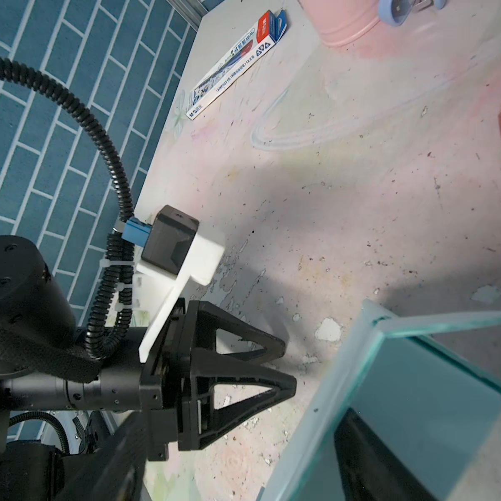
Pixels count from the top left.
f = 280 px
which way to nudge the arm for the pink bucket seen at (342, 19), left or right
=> right
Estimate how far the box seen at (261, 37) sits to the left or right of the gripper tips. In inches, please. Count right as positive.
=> 1.5
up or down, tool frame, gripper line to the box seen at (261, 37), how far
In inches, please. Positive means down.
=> -6.7
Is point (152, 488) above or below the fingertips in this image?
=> below
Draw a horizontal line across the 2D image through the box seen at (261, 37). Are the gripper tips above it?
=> no
